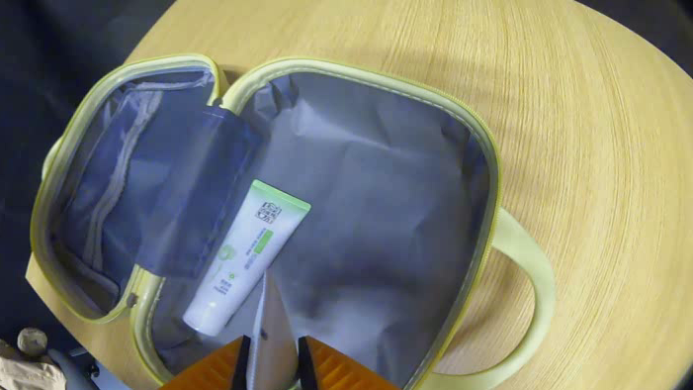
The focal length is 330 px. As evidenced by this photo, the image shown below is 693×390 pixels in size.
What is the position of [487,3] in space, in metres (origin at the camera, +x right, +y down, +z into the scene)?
(0.211, -0.283, 0.322)

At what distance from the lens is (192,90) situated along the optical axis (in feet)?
0.948

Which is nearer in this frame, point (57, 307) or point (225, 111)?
point (225, 111)

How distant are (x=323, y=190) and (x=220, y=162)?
91 millimetres

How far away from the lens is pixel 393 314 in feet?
0.717

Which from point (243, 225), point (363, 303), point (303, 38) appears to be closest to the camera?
point (363, 303)

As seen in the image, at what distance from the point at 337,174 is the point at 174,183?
13.7 cm

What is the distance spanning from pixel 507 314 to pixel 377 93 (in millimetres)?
234

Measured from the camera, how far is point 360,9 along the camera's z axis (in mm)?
348

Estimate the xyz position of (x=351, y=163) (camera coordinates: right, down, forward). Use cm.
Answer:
(0.5, -3.1, 27.9)

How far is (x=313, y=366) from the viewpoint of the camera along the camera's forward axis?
0.110 metres

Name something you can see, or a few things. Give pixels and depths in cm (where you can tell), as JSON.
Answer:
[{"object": "wooden table", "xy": [582, 79]}, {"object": "small suitcase", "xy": [491, 167], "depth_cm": 20.0}]

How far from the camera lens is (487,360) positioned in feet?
0.742

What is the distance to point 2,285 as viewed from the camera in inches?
19.34

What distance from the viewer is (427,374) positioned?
16.3cm

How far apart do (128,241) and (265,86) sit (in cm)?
22.3

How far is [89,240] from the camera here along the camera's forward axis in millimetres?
265

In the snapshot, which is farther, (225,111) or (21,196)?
(21,196)
